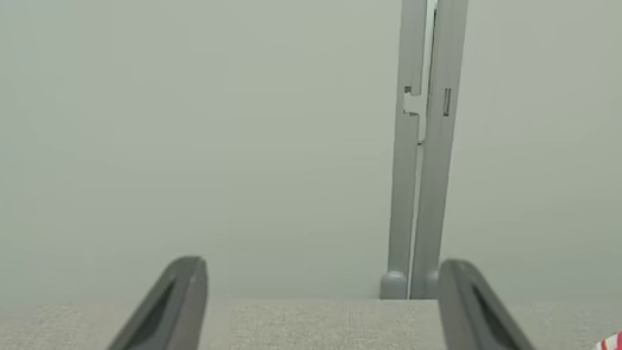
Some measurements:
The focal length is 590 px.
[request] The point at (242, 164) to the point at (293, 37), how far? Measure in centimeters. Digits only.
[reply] 17.7
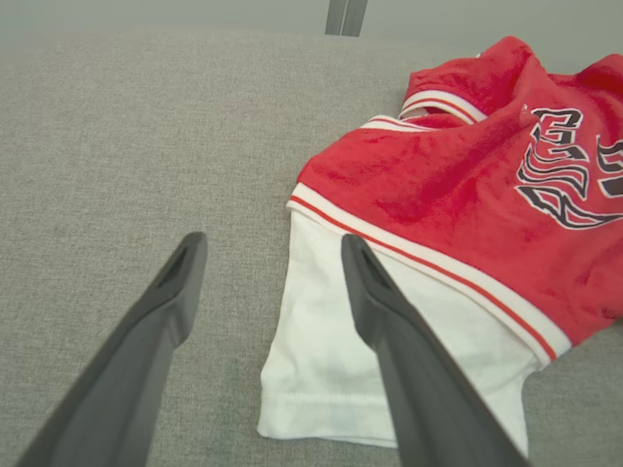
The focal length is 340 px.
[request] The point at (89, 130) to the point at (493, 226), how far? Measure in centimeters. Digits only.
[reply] 28.7
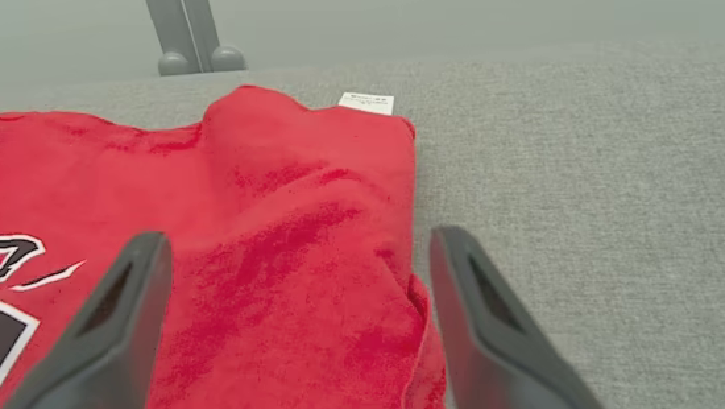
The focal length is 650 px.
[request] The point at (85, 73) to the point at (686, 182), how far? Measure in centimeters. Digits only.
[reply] 71.7
